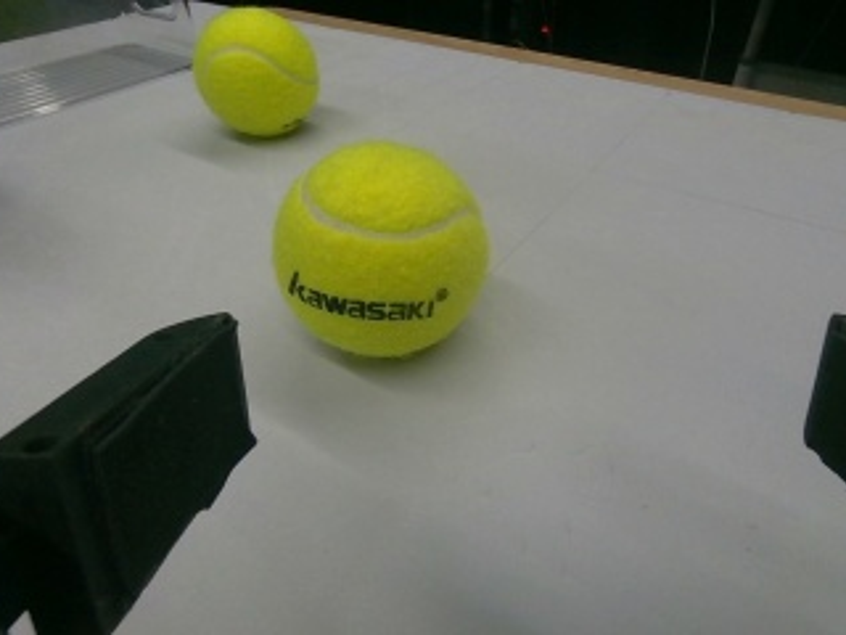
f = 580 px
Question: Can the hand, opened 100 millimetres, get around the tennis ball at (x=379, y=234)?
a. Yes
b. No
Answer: a

